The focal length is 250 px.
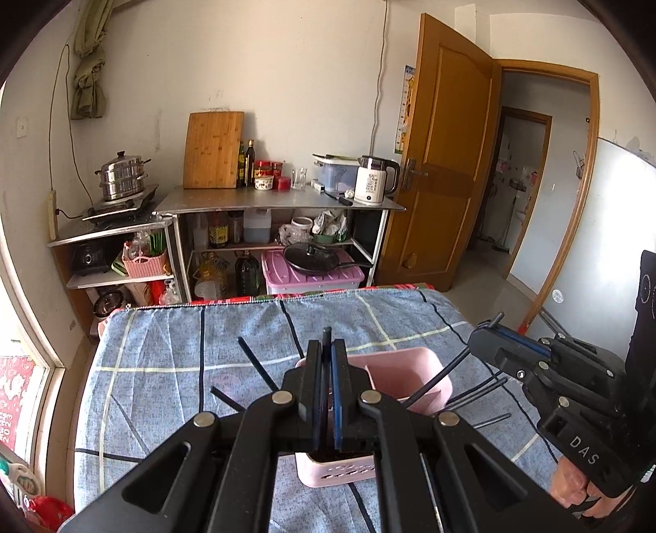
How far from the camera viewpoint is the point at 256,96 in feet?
3.519

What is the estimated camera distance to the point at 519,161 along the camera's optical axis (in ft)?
8.161

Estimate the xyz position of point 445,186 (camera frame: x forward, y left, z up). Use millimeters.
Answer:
(1370, -756, 599)

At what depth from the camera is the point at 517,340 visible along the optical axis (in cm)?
11.0

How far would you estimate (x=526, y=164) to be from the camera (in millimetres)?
2403

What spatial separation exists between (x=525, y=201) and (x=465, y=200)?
253.1 cm

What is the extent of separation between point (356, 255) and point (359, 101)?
0.994m

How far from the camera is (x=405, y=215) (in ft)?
4.573

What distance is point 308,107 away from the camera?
1.196 m

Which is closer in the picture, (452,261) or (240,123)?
(240,123)

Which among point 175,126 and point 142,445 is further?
point 175,126

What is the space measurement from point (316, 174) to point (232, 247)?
0.652m

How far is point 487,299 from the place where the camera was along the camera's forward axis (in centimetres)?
198.6

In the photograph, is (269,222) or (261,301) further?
(269,222)

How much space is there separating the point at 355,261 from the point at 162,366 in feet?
4.174

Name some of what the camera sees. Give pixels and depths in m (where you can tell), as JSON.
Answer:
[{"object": "wooden door", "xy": [443, 164], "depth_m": 1.278}, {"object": "black chopstick", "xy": [326, 340]}, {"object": "pink utensil holder", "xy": [404, 379], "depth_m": 0.262}, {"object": "blue checked cloth", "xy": [164, 369], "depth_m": 0.322}]

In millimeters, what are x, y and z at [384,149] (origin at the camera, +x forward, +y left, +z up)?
(1483, -401, 886)

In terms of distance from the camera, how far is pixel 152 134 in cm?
97.0
